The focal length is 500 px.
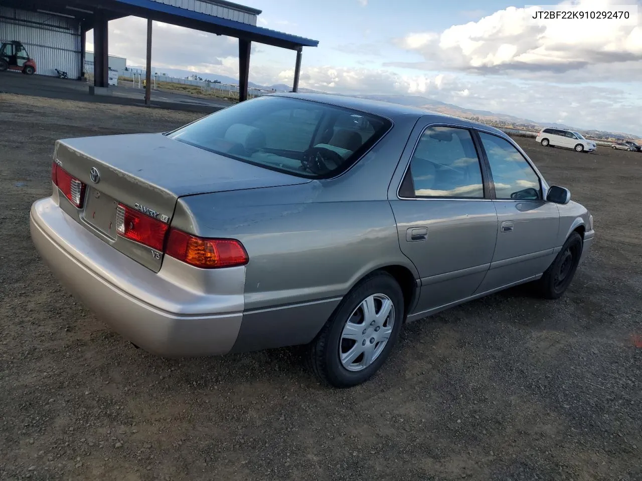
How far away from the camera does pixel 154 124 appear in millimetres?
14883

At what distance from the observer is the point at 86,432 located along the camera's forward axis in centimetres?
228

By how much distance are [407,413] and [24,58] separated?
39.2 metres

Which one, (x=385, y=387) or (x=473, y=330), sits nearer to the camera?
(x=385, y=387)

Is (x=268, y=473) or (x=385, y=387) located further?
(x=385, y=387)

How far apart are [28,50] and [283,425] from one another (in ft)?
140

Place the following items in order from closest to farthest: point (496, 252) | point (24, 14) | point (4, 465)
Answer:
point (4, 465)
point (496, 252)
point (24, 14)

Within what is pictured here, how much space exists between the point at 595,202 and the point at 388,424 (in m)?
11.1

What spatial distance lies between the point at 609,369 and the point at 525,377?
77cm

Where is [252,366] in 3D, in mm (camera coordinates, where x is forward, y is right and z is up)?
(3002, -416, -757)

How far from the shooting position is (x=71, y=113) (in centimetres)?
1444

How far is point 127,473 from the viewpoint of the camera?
2.09 metres

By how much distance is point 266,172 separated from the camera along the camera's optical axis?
2609mm

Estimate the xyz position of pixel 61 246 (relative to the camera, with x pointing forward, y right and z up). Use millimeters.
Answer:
(2611, -1358, -33)

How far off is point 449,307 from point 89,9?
29482 mm

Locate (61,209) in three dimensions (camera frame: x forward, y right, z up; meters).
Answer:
(2.88, -1.50, 0.18)

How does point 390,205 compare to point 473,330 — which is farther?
point 473,330

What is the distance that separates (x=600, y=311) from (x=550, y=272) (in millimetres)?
647

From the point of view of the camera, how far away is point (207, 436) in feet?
7.79

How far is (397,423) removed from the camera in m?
2.68

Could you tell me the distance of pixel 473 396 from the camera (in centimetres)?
304

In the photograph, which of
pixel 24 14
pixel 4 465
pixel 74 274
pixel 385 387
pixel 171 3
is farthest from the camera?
pixel 24 14

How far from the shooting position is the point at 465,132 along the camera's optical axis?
356 cm
